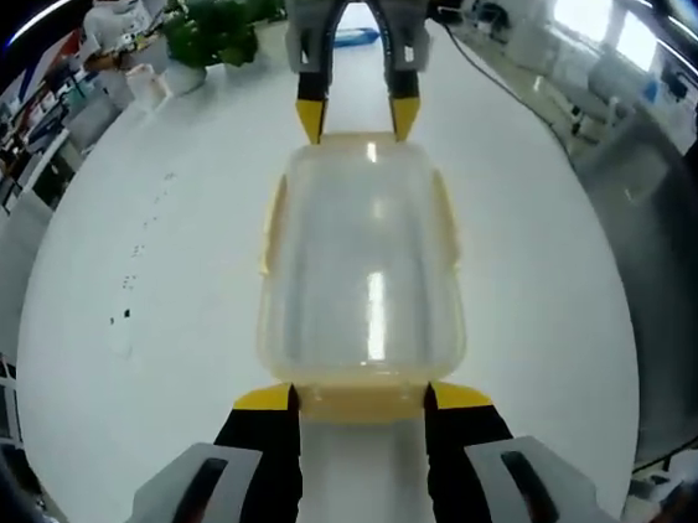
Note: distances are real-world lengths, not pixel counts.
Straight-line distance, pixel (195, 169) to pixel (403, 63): 30.2 cm.
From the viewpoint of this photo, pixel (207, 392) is 17.9 cm away.
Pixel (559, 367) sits 16.3 cm from the camera.
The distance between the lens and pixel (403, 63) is 14.2 cm.
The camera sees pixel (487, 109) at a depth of 33.0 cm.
